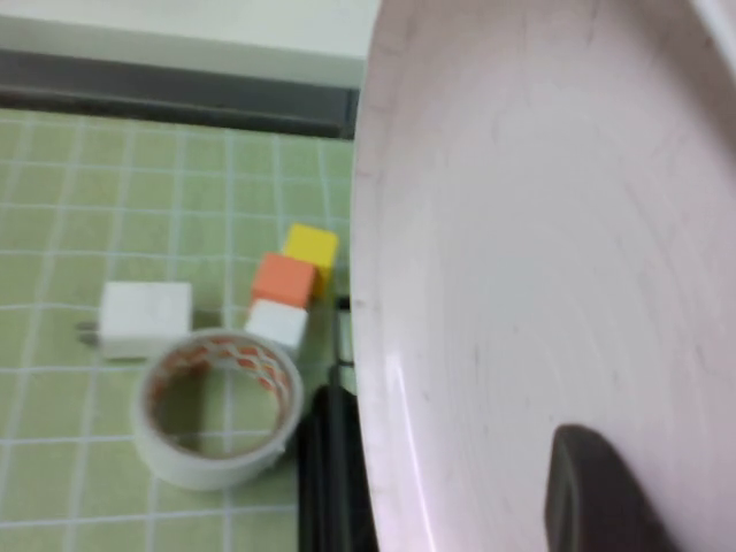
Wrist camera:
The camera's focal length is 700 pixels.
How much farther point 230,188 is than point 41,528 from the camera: 20 cm.
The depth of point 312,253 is 48 cm.
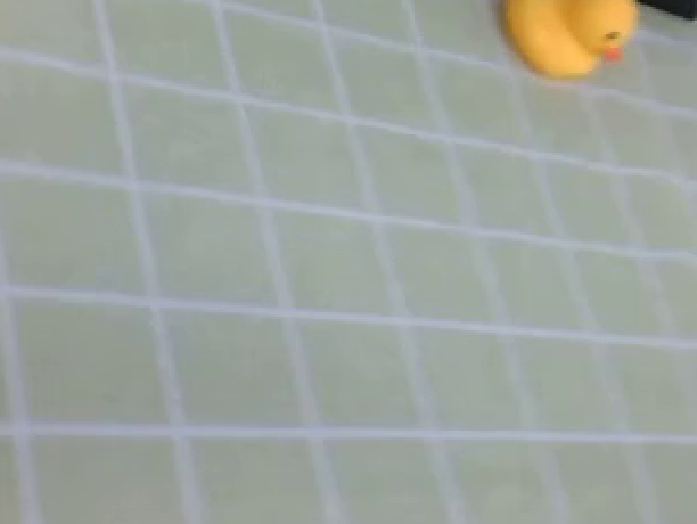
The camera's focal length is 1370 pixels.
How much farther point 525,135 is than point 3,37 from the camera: 15 cm.
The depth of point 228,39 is 47 cm.
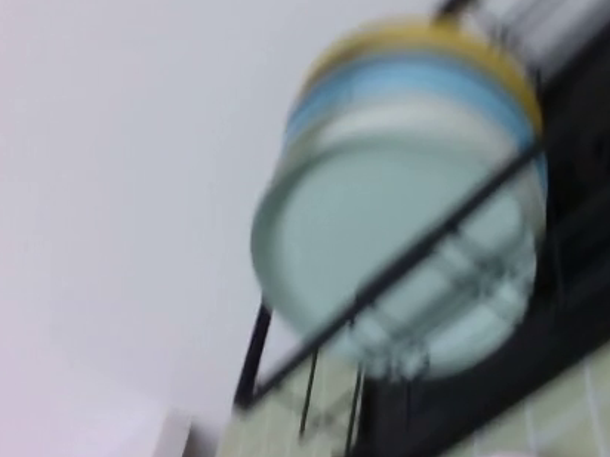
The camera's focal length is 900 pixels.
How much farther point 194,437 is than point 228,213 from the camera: 23 cm.
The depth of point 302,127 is 57 cm.
